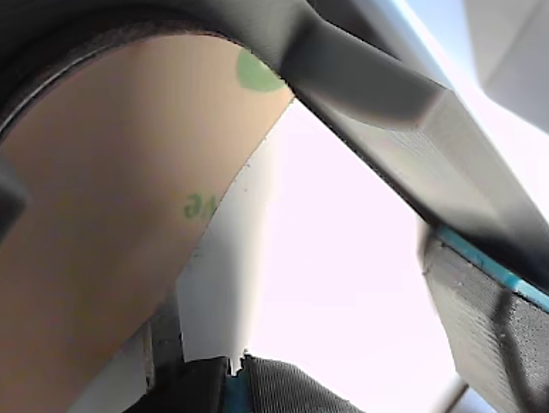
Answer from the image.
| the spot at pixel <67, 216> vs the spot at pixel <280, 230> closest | The spot at pixel <67, 216> |
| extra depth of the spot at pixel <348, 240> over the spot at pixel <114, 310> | 2.7 centimetres |
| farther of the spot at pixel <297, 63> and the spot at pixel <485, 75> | The spot at pixel <485, 75> |
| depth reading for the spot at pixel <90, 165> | 9.9 centimetres |
